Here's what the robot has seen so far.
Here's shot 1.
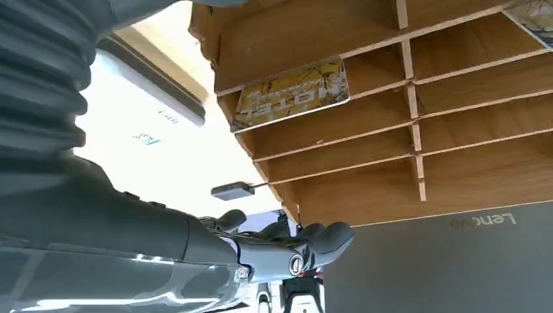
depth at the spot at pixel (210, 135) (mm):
360
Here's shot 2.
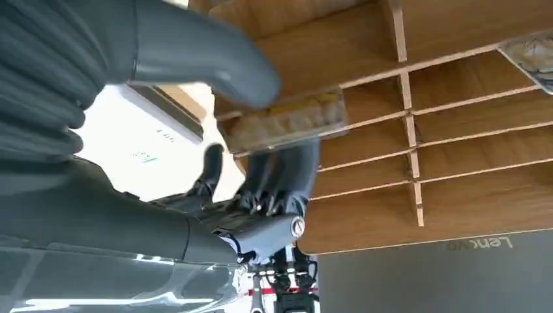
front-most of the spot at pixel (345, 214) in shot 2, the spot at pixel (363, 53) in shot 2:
spot at pixel (363, 53) in shot 2
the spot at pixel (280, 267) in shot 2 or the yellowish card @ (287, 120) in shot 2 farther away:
spot at pixel (280, 267) in shot 2
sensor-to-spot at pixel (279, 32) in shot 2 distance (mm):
171
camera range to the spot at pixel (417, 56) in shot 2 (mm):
127
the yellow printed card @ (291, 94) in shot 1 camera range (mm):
129
